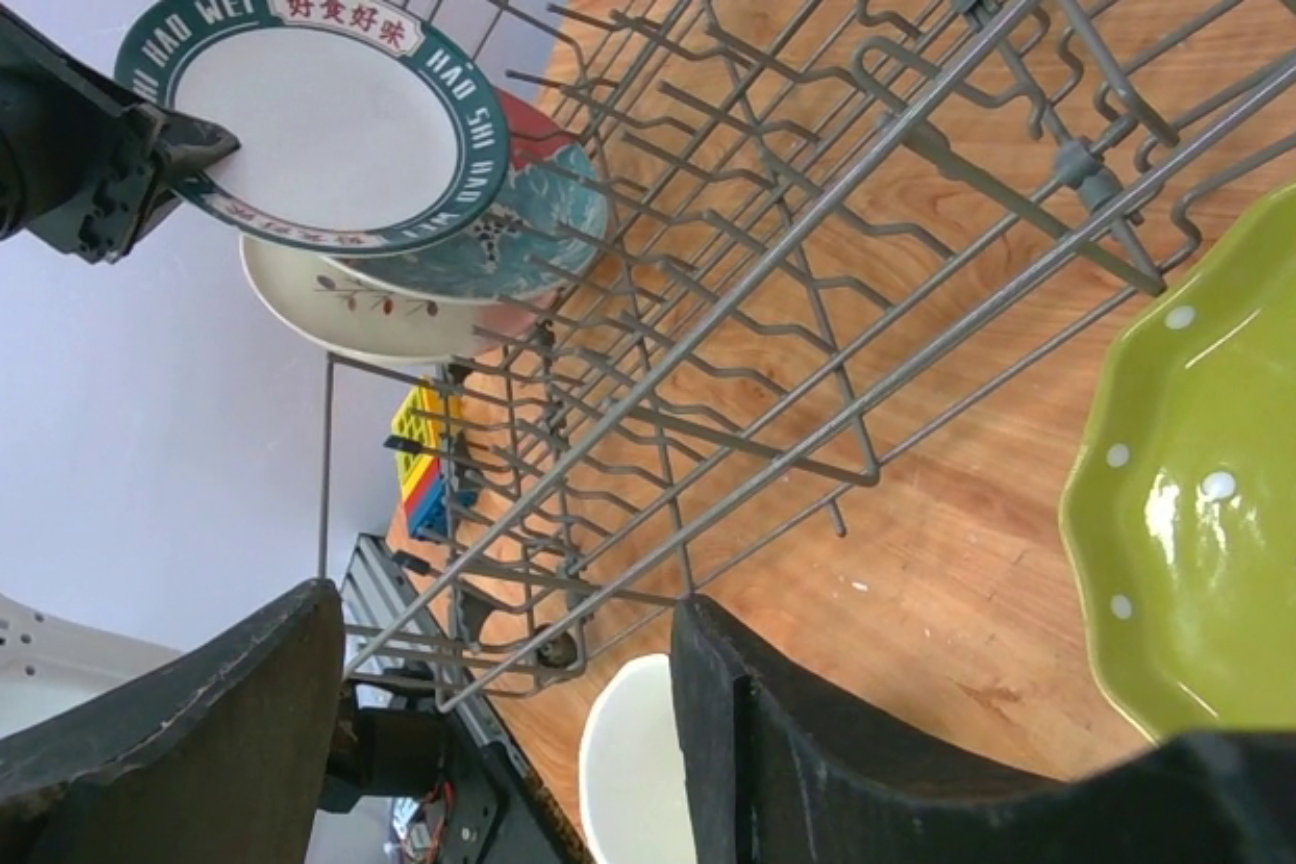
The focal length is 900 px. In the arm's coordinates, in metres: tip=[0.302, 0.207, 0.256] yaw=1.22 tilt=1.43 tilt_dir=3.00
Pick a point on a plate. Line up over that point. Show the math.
Plate: pixel (1251, 479)
Where the gripper would land: (1179, 738)
Offset right in the image ≈ 0.050 m
Offset up in the image ≈ 0.059 m
Image right, in the arm's axes = (cos(yaw), sin(yaw)) = (cos(1.22), sin(1.22)) = (0.344, 0.939)
Image up, in the arm's axes = (-sin(yaw), cos(yaw)) = (-0.939, 0.344)
Move = offset right * image right + offset up * image up = 0.050 * (0.344, 0.939) + 0.059 * (-0.939, 0.344) = (-0.038, 0.067) m
Goal = tip + move = (0.302, 0.207) + (-0.038, 0.067) = (0.264, 0.274) m
Length of the move = sqrt((-0.038)^2 + 0.067^2) = 0.077 m
Lined up before moving (within 0.02 m)? 0.077 >= 0.02, so no
